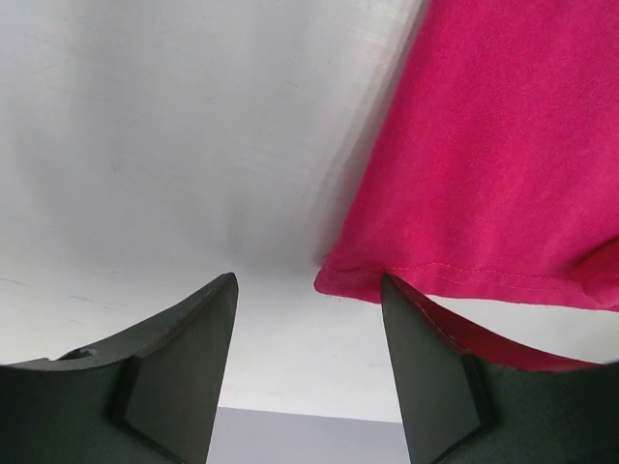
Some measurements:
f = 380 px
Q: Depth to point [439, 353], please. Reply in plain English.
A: Point [439, 353] is at a depth of 8.1 centimeters.
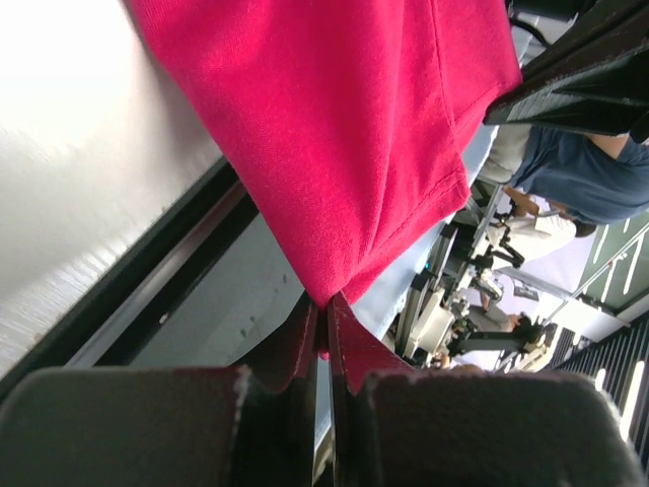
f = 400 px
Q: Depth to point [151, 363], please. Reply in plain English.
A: Point [151, 363] is at a depth of 15.5 centimeters.
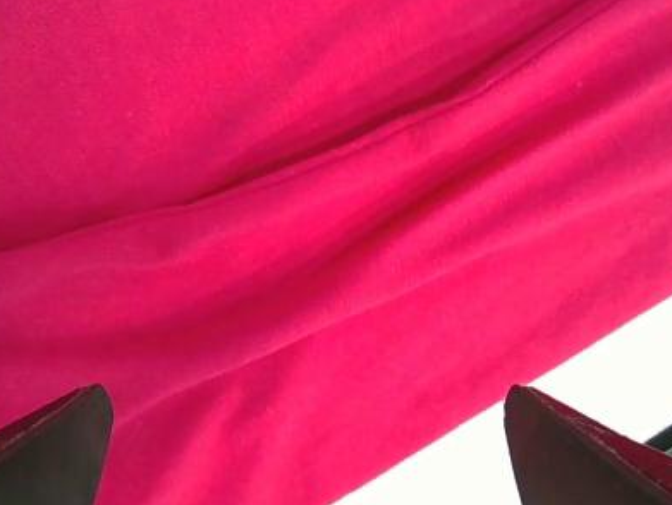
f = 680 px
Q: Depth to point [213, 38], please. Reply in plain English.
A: Point [213, 38] is at a depth of 20.0 centimeters.
